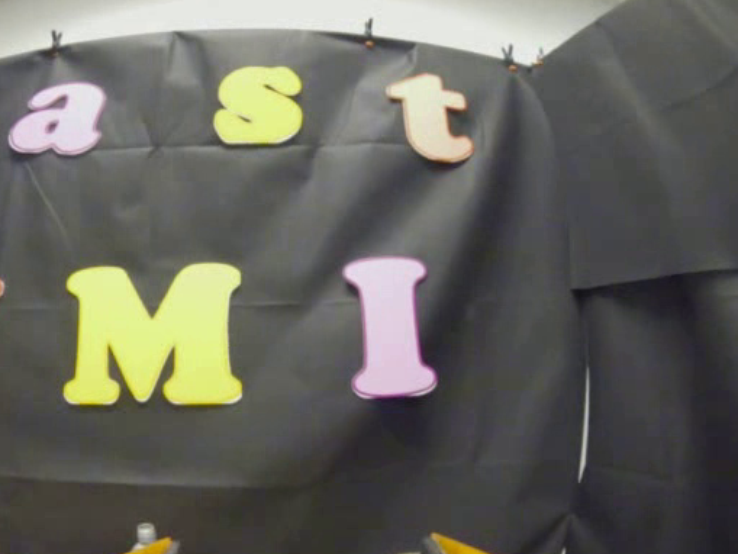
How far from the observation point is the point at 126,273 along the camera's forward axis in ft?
2.765

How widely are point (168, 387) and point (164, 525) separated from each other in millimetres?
316

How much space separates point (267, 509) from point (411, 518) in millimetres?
299

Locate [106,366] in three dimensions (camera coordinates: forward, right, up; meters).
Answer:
(0.793, -0.508, -0.181)

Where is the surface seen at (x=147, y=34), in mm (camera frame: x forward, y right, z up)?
(953, -510, 750)

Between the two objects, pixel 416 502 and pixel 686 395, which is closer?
pixel 686 395

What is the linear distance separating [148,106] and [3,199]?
399 millimetres

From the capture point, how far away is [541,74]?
110.9cm

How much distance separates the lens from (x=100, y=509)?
69.2 centimetres

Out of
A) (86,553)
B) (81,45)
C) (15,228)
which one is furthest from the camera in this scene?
(81,45)

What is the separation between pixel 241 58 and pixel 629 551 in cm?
147.6

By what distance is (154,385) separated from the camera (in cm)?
81.1

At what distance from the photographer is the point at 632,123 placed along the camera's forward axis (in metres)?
0.811

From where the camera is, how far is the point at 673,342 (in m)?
0.710

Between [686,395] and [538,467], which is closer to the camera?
[686,395]

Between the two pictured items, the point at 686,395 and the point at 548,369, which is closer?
the point at 686,395

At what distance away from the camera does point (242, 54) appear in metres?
1.005

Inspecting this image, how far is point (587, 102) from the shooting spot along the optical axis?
943mm

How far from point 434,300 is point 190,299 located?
48.5cm

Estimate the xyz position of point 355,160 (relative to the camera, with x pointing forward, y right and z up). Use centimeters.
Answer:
(100.5, -2.1, 29.3)

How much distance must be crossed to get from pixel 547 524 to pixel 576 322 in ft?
1.698

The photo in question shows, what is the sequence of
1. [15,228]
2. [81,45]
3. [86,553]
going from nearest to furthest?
[86,553] → [15,228] → [81,45]

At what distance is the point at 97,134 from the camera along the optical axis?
0.877 metres
